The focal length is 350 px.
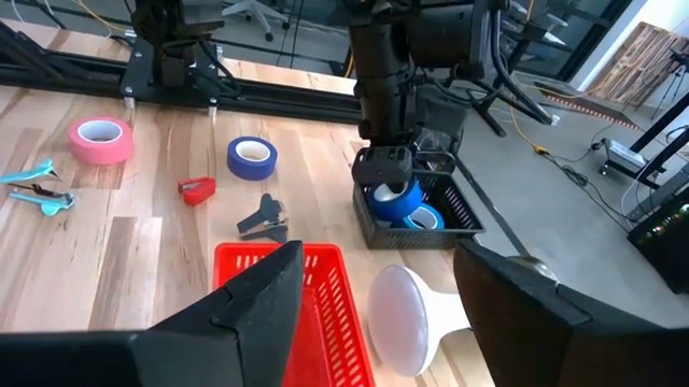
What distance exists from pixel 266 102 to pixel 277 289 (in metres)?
0.55

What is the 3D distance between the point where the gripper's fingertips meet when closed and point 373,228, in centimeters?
28.9

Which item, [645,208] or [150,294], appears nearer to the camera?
[150,294]

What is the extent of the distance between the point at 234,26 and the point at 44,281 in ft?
10.02

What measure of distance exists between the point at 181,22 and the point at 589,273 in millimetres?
2354

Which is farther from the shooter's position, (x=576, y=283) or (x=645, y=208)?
(x=645, y=208)

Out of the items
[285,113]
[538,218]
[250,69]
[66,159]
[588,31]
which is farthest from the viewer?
[588,31]

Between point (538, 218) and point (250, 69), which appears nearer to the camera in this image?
point (250, 69)

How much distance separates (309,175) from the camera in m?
0.49

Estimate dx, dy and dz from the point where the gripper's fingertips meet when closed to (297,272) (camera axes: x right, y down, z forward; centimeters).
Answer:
(-2.5, 0.3, -1.4)

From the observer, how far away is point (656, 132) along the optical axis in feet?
9.88

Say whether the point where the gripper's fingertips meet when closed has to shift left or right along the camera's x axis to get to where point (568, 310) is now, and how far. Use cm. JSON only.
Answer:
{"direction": "right", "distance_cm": 2.9}

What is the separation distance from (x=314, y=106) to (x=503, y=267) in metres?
0.57

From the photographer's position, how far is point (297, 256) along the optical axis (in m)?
0.10

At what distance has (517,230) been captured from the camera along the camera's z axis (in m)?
2.10

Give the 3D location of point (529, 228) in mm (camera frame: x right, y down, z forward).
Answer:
(1104, 218, 2166)

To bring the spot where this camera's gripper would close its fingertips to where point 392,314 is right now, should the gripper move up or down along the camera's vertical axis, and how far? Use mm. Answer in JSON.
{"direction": "down", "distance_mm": 88}

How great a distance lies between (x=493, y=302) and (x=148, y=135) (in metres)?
0.48

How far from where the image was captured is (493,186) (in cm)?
240.5

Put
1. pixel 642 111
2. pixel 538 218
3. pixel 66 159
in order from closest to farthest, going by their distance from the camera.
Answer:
pixel 66 159
pixel 538 218
pixel 642 111

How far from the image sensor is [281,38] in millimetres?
2951

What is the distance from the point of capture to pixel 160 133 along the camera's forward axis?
45.7 centimetres

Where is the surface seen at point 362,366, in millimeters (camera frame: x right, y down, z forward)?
(8, 132, 266)

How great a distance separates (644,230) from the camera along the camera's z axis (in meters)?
2.31

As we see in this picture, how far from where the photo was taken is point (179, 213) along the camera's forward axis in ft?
1.24

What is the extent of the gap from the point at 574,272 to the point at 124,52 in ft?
7.48

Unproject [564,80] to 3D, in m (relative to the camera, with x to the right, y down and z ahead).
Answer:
(2.476, -1.322, 4.029)
